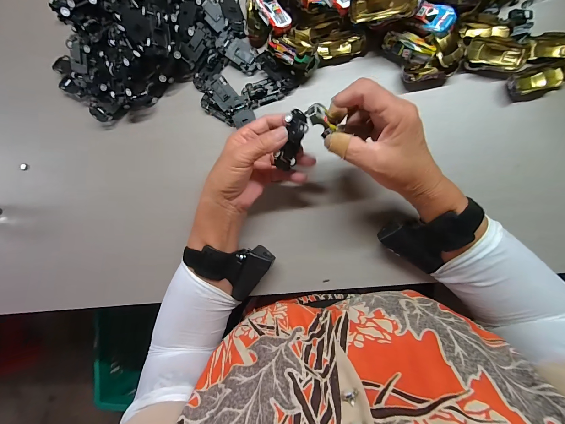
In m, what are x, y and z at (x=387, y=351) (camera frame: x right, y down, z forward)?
(0.088, 0.117, 0.221)

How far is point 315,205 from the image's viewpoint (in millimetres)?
357

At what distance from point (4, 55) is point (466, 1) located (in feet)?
2.467

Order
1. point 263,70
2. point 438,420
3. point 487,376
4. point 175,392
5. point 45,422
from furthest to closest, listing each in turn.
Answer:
point 45,422, point 263,70, point 175,392, point 487,376, point 438,420

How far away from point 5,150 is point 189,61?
0.394m

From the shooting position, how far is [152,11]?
33.4cm

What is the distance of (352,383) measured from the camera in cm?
19.8

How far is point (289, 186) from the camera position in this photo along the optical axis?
0.358 m

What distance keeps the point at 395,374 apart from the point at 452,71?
345mm

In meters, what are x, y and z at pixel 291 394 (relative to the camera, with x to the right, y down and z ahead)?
(0.007, 0.141, 0.204)

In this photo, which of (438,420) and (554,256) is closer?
(438,420)

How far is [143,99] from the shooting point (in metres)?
0.379

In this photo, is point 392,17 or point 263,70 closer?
point 392,17

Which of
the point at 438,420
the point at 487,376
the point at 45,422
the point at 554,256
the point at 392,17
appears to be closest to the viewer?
the point at 438,420

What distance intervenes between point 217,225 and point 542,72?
1.416 feet

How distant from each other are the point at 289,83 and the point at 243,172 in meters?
0.165

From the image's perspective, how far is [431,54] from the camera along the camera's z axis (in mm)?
316

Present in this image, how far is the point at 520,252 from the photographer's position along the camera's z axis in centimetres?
26.5

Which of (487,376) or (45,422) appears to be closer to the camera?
(487,376)

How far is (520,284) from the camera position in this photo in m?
0.260

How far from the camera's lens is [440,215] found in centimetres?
25.8

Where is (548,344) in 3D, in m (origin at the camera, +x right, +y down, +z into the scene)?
(0.231, 0.115, 0.230)

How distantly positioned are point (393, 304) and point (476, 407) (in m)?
0.095
